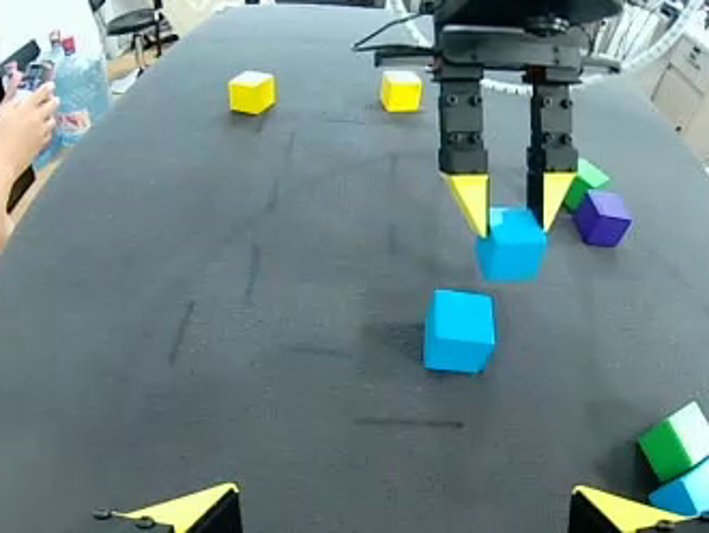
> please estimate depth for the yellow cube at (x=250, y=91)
343 millimetres.
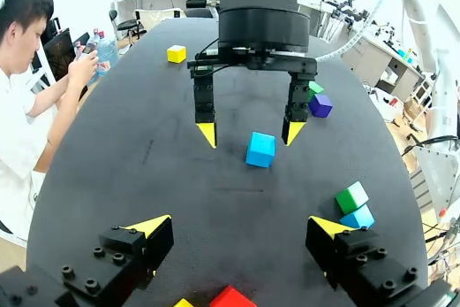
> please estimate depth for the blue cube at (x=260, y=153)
219 millimetres.
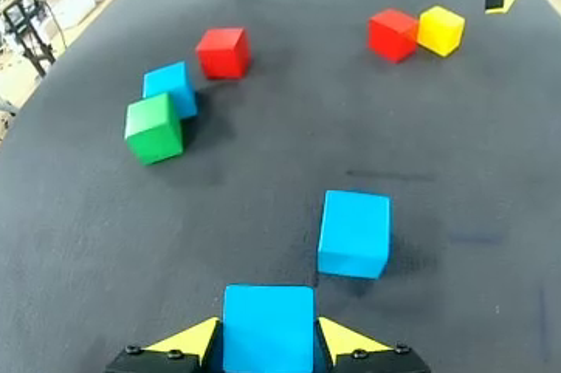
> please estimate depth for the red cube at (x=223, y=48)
213 millimetres.
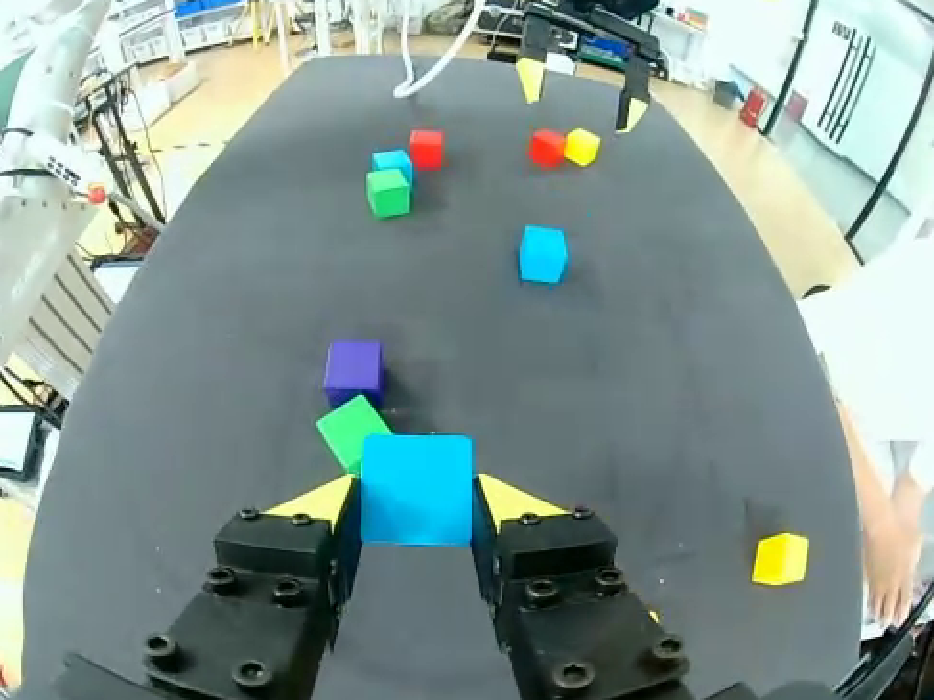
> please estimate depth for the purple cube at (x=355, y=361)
219 millimetres.
